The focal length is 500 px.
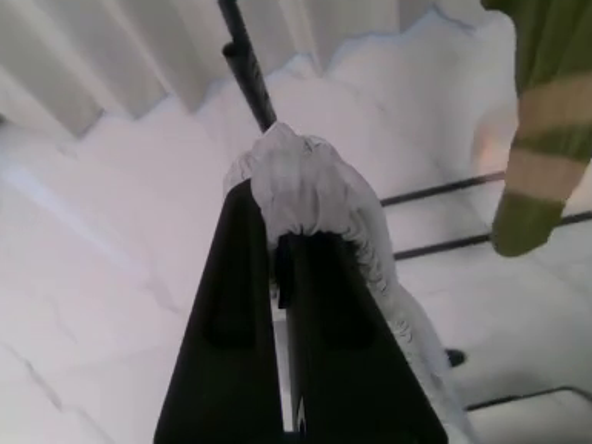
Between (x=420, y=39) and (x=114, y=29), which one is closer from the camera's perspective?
(x=114, y=29)

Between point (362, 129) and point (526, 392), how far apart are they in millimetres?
722

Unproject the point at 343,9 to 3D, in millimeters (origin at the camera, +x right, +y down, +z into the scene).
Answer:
(128, -582, 1379)

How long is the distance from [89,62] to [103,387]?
0.875 m

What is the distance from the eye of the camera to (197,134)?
57.97 inches

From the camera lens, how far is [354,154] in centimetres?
134.8

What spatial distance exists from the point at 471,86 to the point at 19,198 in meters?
1.377

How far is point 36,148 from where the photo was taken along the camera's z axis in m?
1.555

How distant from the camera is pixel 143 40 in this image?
126.3 centimetres

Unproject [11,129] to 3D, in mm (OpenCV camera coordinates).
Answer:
(-983, -320, 1600)

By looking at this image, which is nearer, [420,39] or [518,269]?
[518,269]

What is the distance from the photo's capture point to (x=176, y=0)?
1256 millimetres

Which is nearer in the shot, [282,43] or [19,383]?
[19,383]

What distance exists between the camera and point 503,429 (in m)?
0.880

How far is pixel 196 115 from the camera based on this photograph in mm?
1500

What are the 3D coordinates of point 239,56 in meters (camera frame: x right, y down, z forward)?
(-0.070, -0.204, 0.605)

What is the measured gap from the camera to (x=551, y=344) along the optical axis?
112.1 centimetres

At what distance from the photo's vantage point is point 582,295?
1.145 m

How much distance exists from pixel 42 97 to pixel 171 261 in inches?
24.56

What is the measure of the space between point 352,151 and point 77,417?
989 millimetres

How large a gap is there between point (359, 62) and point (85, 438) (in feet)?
4.101
